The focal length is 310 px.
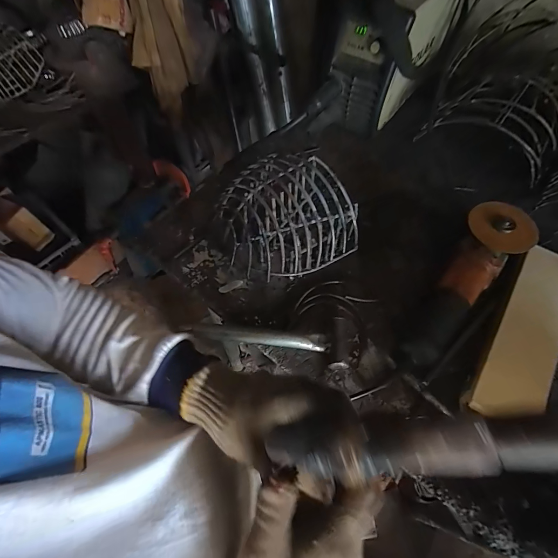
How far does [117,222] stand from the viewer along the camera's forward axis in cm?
135.2

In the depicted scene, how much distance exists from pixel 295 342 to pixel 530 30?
87.4cm

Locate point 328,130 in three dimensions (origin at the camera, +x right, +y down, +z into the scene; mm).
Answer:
(106, -318, 657)

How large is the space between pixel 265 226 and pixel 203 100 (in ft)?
2.477

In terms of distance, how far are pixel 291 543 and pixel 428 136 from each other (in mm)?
715

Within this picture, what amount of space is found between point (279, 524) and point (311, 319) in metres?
0.284

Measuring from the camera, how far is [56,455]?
0.181m

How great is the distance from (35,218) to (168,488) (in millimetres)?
1499

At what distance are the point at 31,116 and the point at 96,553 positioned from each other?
3.928 feet

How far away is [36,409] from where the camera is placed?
180 mm

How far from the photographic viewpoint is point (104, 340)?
0.950 feet

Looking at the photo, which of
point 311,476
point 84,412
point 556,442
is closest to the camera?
point 556,442

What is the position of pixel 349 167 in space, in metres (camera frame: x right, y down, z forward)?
(0.160, -0.252, 0.690)

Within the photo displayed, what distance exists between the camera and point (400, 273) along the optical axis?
53.0 cm

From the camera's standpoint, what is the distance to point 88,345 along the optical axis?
0.288 metres

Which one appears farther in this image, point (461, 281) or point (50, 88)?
point (50, 88)

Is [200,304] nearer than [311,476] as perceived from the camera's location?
No

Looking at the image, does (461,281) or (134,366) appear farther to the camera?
(461,281)

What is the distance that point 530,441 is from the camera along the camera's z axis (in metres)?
0.154

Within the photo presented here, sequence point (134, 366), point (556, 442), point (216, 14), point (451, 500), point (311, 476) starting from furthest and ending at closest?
point (216, 14), point (451, 500), point (134, 366), point (311, 476), point (556, 442)

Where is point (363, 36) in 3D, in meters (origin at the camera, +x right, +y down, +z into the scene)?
(0.159, -0.454, 0.573)

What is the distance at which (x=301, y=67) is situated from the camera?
3.523 feet

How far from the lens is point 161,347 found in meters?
0.282
